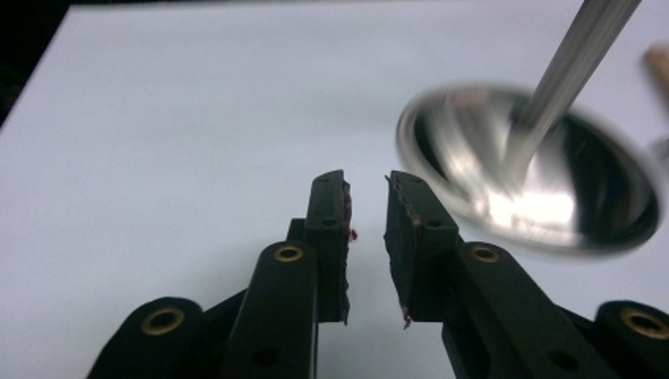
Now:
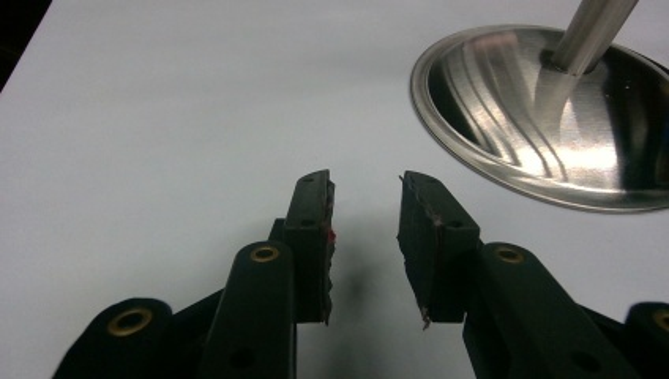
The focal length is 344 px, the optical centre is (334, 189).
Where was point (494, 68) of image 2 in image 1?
[471, 122]
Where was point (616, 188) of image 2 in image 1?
[575, 231]
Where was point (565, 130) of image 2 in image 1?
[533, 179]
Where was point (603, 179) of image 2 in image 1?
[564, 223]
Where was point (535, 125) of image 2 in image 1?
[508, 174]
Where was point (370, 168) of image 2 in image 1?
[361, 206]
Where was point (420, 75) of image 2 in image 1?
[406, 124]
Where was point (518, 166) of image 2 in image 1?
[493, 210]
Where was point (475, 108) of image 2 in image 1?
[455, 155]
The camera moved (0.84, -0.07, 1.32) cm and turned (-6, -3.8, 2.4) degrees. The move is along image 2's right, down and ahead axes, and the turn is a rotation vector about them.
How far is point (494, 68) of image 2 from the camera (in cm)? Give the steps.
Same point in image 1: (471, 122)
Lens distortion: small
Without the rotation = (471, 122) rotated by (6, 3.8, -2.4) degrees = (499, 74)
Disparity in y = 74 - 68 = 6 px, too small to triangulate
Depth ≈ 18.9 cm
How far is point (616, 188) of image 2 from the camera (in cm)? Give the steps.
Same point in image 1: (575, 231)
Lens distortion: small
Without the rotation = (575, 231) rotated by (6, 3.8, -2.4) degrees = (610, 185)
Disparity in x = 610 - 616 = -6 px, too small to triangulate
Depth ≈ 13.9 cm
